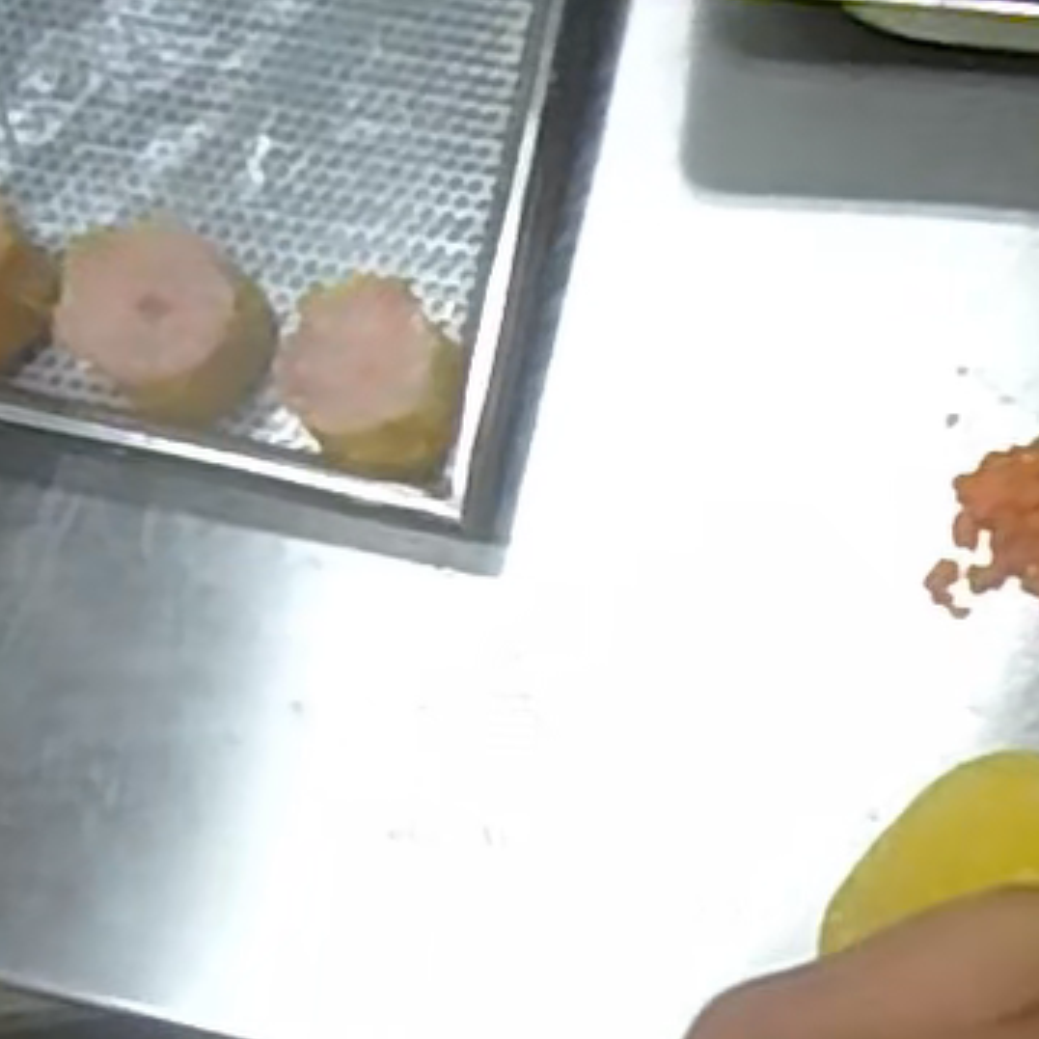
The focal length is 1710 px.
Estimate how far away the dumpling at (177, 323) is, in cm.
38.9
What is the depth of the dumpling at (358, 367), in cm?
38.6
